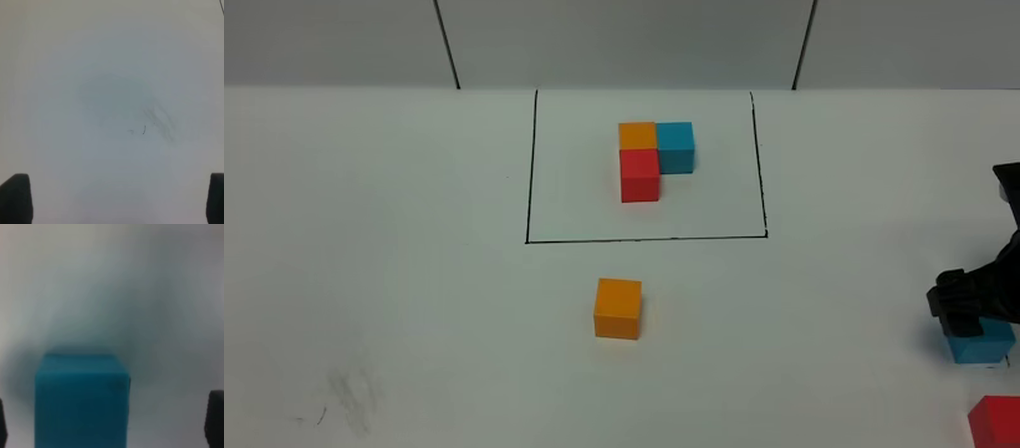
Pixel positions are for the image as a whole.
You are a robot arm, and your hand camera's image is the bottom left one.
Q1. Robot, how far are your fingertips from the cube seen at (81,403), in meters? A rough figure will do.
A1. 0.01

